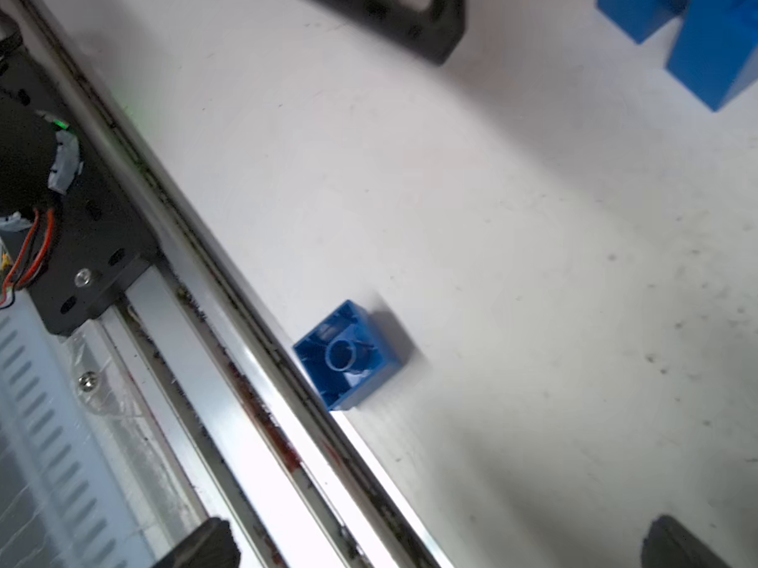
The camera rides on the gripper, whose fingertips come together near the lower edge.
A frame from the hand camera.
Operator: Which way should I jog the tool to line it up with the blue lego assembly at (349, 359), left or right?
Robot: left
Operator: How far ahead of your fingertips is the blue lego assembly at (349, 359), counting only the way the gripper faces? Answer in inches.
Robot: 3.6in
